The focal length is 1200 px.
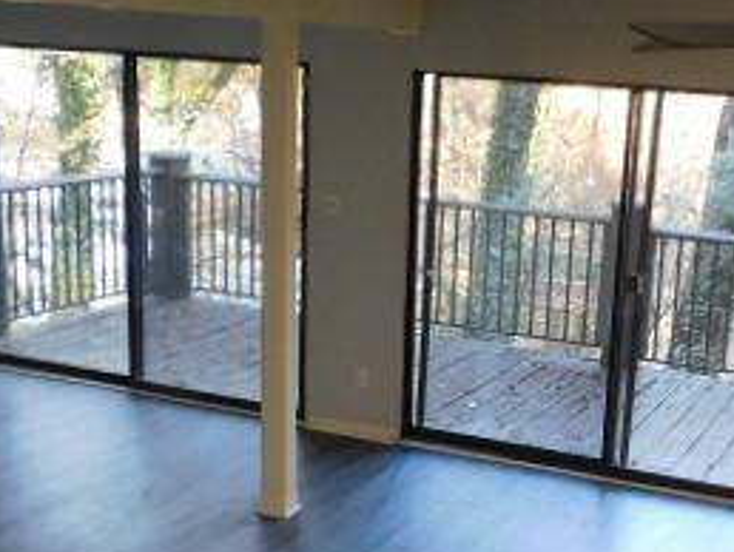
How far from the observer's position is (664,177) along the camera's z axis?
17.9 ft

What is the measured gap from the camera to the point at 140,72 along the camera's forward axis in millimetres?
6628

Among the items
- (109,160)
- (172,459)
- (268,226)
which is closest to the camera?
(268,226)

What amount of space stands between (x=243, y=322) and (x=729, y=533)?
3293 mm

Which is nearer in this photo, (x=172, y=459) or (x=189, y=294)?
(x=172, y=459)

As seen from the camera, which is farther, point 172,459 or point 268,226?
point 172,459

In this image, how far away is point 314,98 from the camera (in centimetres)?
609

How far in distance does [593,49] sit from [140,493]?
2.79 meters

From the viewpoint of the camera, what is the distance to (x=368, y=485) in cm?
555

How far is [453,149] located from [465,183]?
0.18m

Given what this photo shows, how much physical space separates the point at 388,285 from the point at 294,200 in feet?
4.17

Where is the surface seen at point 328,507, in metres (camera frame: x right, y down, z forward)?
(-0.16, 1.02, 5.27)

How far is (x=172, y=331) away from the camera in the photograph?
7.16 m

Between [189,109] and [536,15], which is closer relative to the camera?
[536,15]

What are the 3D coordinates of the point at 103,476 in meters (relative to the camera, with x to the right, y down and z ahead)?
(-1.17, 0.91, 5.59)

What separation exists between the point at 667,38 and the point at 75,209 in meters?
5.32

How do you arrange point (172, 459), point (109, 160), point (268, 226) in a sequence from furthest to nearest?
point (109, 160) → point (172, 459) → point (268, 226)

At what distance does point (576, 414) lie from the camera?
6069 millimetres

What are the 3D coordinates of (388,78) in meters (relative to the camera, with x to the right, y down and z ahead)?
(0.12, -0.93, 5.87)

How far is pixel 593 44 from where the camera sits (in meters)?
5.33

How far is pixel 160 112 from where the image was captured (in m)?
6.70

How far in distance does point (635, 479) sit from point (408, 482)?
1.08 m

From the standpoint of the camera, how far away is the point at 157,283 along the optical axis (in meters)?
7.14
